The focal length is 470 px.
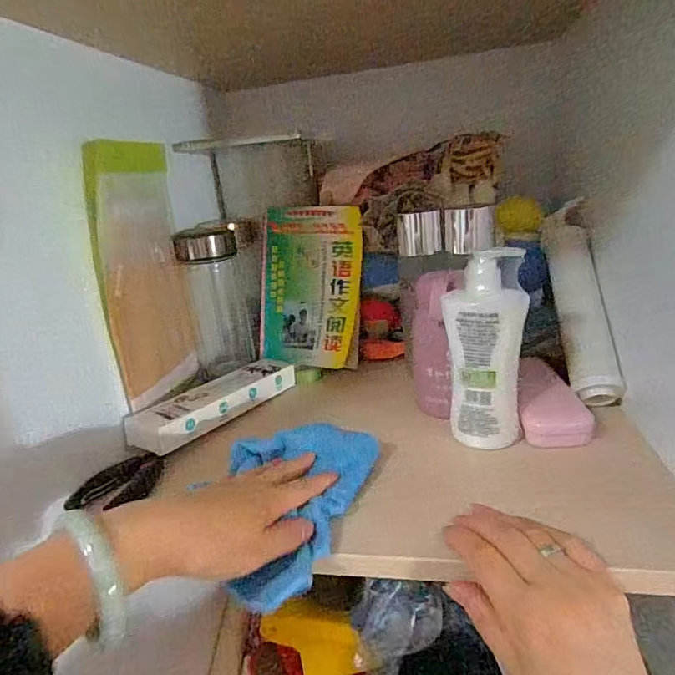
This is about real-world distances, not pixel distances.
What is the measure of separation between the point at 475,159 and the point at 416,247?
0.17m

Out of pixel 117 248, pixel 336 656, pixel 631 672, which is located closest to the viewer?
pixel 631 672

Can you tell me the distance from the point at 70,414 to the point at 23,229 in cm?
15.5

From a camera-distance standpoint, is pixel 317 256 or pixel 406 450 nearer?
pixel 406 450

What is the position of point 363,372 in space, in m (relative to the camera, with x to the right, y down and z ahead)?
(0.033, 0.044, 0.597)

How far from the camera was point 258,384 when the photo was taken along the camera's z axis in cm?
52.7

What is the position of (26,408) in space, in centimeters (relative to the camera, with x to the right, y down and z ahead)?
(-24.0, 5.4, 36.4)

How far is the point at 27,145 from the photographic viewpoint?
1.196ft

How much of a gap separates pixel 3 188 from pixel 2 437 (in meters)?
0.18

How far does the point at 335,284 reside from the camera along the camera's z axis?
582 mm

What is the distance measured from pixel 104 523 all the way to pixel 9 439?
0.17 metres

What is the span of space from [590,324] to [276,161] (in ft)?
1.39

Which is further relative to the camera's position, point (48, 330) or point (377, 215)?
point (377, 215)

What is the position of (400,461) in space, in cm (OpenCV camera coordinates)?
(5.5, 10.7, 40.9)

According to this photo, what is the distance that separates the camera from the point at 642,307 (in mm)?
406

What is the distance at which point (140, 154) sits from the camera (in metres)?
0.48

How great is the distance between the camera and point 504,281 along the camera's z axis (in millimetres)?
377

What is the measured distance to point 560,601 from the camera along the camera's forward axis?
0.26 m

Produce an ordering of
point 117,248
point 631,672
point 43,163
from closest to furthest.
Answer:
point 631,672
point 43,163
point 117,248

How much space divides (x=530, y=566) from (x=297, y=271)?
42.9cm

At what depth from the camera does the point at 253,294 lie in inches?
24.33

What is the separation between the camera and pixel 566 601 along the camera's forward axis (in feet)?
0.84
